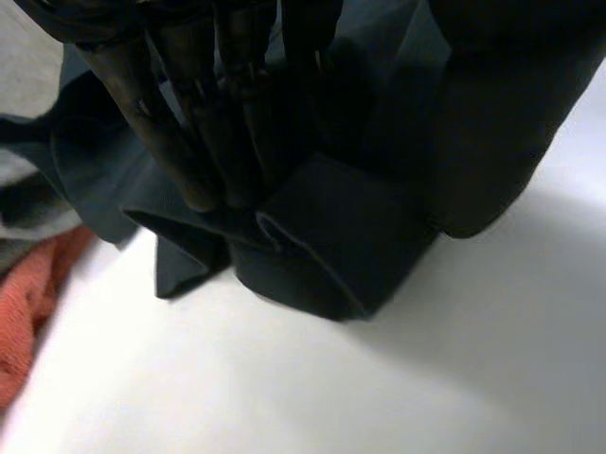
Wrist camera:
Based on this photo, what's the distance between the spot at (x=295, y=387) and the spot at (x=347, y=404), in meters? 0.024 meters
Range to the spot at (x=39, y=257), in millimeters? 273 millimeters
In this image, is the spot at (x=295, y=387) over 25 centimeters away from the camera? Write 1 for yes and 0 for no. 0
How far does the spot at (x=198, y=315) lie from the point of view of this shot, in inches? 7.9 inches
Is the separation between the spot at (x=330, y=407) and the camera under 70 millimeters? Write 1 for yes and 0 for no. 0
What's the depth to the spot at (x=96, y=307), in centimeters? 25.2 centimeters
